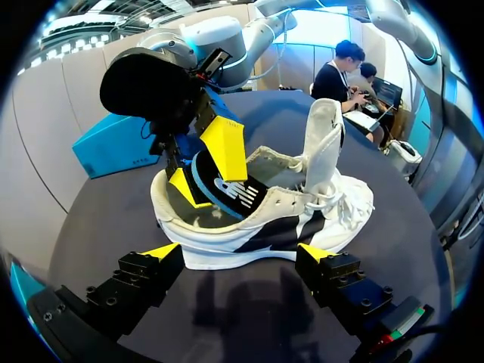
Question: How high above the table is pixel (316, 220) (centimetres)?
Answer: 6.5 centimeters

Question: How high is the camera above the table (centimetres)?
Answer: 20.1 centimeters

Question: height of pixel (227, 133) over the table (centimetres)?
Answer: 15.6 centimeters

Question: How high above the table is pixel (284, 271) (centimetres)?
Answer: 0.0 centimeters

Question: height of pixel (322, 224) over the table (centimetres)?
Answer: 5.9 centimeters

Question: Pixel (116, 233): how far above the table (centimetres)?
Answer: 0.0 centimeters

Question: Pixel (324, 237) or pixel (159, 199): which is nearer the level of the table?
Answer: Pixel (324, 237)

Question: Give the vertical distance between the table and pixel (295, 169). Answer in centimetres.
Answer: 9.5 centimeters

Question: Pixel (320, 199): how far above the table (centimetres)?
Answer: 9.2 centimeters

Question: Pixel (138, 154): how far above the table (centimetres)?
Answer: 3.9 centimeters

